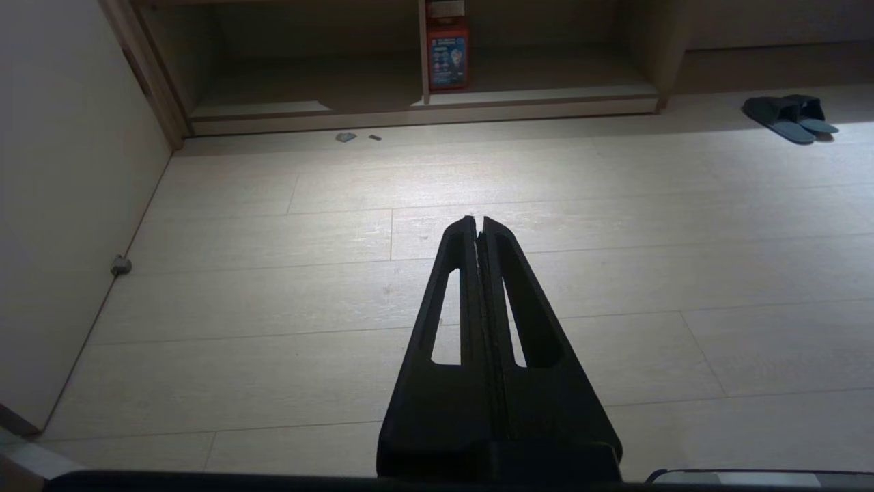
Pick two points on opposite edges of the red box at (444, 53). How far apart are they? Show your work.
Real span ≈ 13.1 cm
Endpoints: (428, 54), (468, 52)
Apparent span = √((468 - 428)² + (54 - 52)²) = 40 px
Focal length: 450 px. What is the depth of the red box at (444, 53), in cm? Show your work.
Distance from the camera = focal length × real span / apparent span = 450 × 13.1 / 40 = 147.4 cm
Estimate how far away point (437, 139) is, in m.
1.449
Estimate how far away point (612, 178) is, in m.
1.273
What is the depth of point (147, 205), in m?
1.227
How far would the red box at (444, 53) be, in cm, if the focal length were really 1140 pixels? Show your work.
Distance from the camera = focal length × real span / apparent span = 1140 × 13.1 / 40 = 373.4 cm
